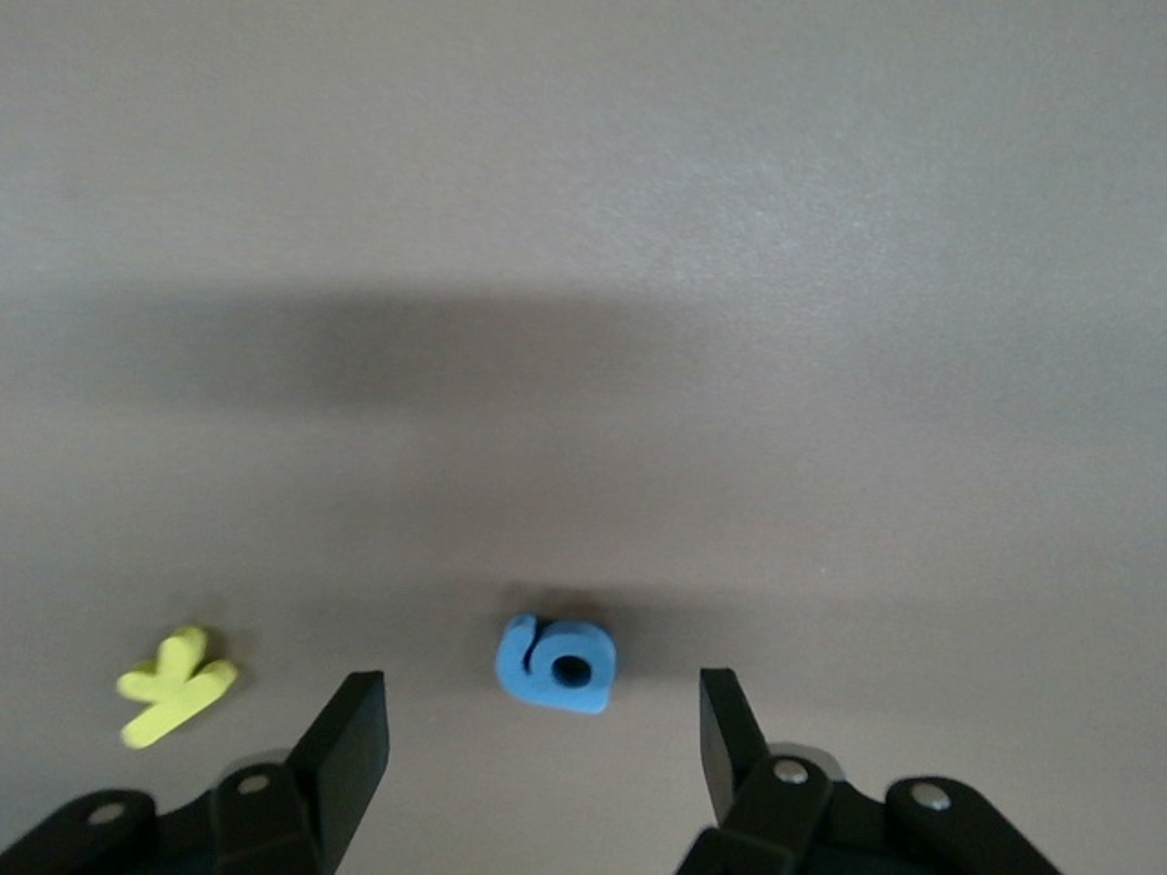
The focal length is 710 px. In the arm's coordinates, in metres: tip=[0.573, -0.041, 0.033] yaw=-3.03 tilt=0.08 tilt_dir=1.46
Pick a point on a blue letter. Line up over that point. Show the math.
Blue letter: pixel (555, 664)
Spot straight below the gripper: (548, 639)
Gap right in the image: about 0.001 m
Gap up in the image: about -0.009 m
Image right, in the arm's axes = (cos(yaw), sin(yaw)) = (cos(-3.03), sin(-3.03)) = (-0.994, -0.111)
Image up, in the arm's axes = (-sin(yaw), cos(yaw)) = (0.111, -0.994)
Move = gap right * image right + gap up * image up = 0.001 * (-0.994, -0.111) + (-0.009) * (0.111, -0.994) = (-0.002, 0.009) m
Target = tip + move = (0.573, -0.041) + (-0.002, 0.009) = (0.571, -0.032) m
Length of the move = sqrt((-0.002)^2 + 0.009^2) = 0.009 m
Already lined up (within 0.02 m)? 0.009 < 0.02, so yes
